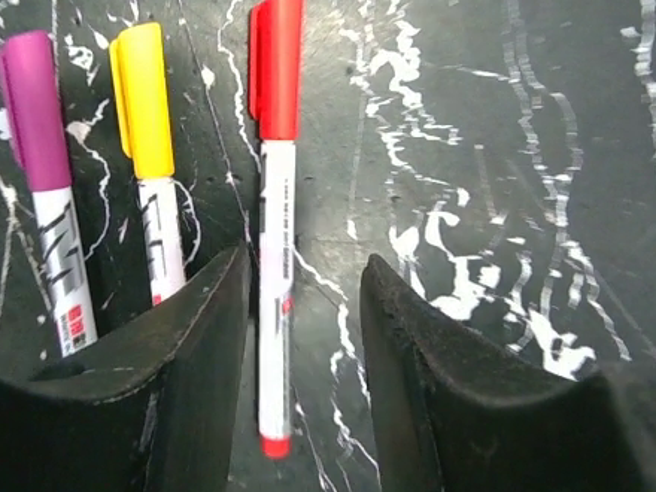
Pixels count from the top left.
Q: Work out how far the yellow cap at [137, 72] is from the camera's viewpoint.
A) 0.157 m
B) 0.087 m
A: A
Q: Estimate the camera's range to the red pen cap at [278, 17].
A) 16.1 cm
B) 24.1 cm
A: A
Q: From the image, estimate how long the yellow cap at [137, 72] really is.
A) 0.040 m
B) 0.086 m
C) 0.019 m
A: A
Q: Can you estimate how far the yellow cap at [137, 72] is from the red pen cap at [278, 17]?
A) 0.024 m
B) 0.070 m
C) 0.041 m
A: C
